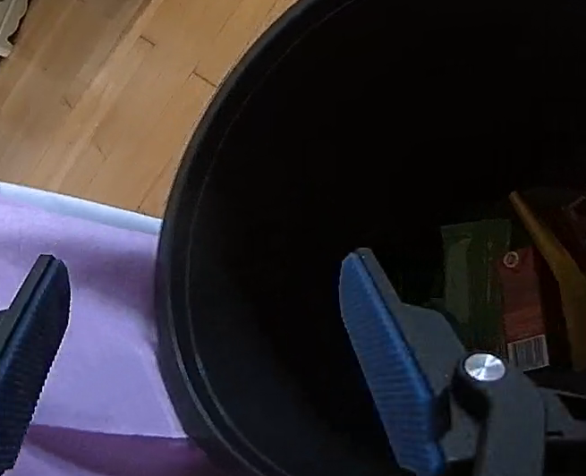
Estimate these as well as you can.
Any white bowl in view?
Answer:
No.
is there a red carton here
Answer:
Yes.
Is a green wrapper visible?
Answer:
Yes.
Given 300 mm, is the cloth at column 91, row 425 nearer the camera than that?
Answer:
Yes.
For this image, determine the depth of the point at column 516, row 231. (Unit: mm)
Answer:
412 mm from the camera.
